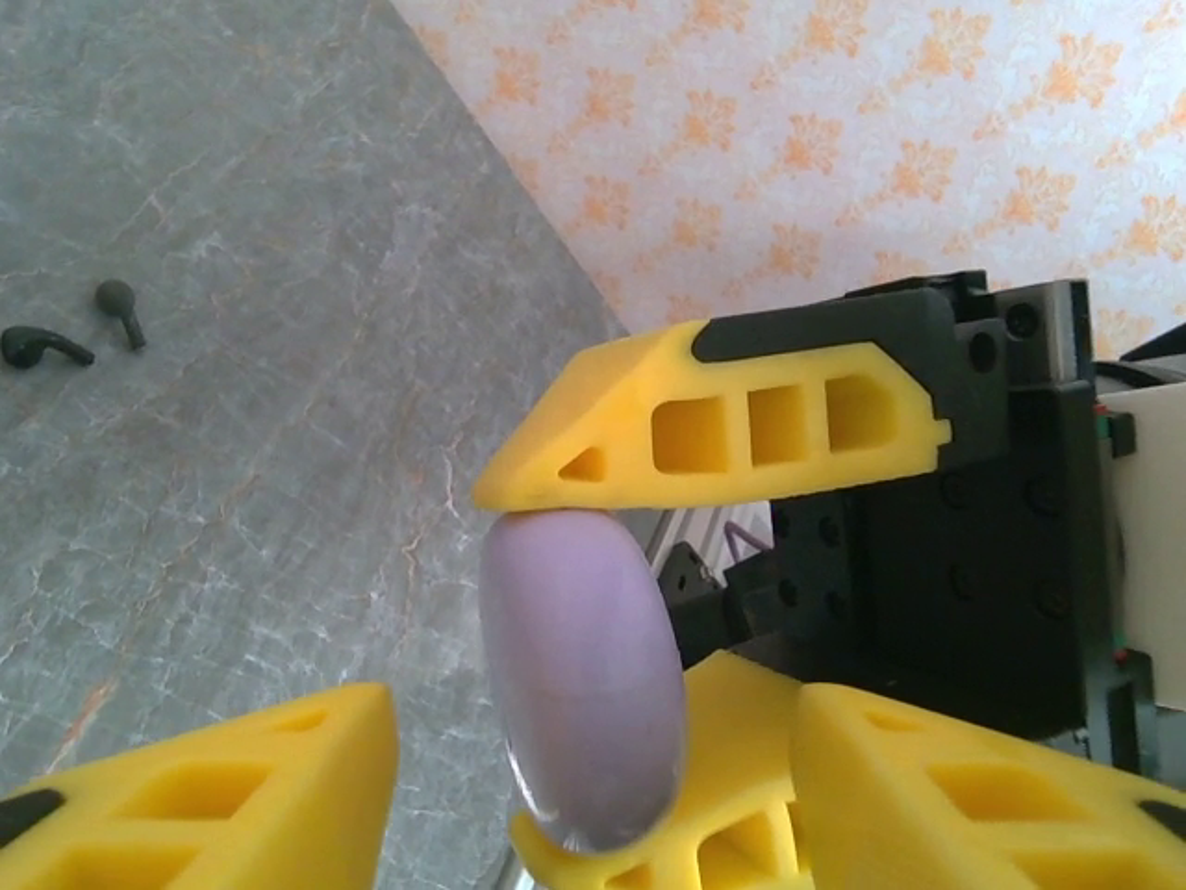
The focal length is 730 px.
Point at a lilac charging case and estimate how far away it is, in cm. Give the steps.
Position in the image: (577, 688)
Edge pixels: (560, 513), (612, 848)
Size in pixels = √((612 - 560)² + (848 - 513)²) = 339 px
Actual size ≈ 4.1 cm
Depth = focal length · actual size / size in pixels = 730 · 4.1 / 339 = 8.8 cm
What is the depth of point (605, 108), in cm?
67.1
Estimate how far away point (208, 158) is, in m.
0.405
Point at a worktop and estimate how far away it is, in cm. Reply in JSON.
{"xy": [280, 466], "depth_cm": 35.7}
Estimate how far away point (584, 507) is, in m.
0.099
